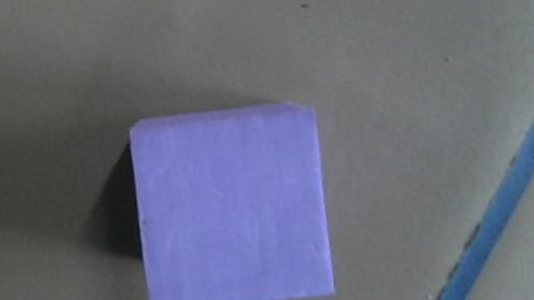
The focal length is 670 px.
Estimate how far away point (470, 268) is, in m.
0.276
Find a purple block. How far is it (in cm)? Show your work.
Pixel: (227, 180)
Edges: (140, 217), (323, 196)
Apparent span = sqrt((323 - 140)^2 + (217 - 196)^2) = 184 px
True span ≈ 5.8 cm
Depth = focal length * true span / apparent span = 670 * 5.8 / 184 = 21.1 cm
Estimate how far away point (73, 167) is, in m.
0.275
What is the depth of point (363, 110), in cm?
27.3
